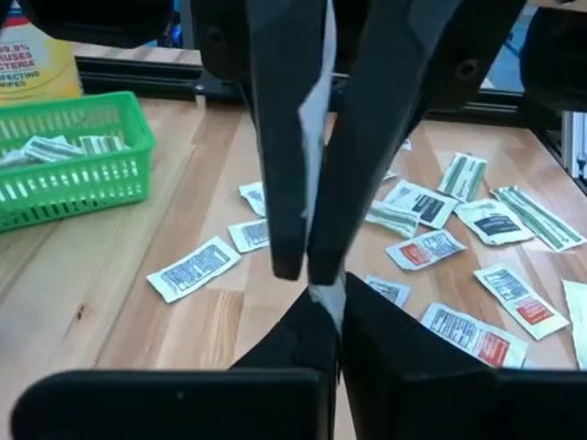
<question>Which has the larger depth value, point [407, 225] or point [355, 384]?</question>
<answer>point [407, 225]</answer>
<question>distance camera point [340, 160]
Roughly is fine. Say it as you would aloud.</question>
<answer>seven centimetres</answer>
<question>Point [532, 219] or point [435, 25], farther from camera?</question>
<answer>point [532, 219]</answer>
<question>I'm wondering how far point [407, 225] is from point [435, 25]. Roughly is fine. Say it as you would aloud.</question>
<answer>twenty-eight centimetres</answer>
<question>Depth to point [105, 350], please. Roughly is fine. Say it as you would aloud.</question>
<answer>twenty-four centimetres</answer>
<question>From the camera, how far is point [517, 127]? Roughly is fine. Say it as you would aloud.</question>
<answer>fifty centimetres</answer>
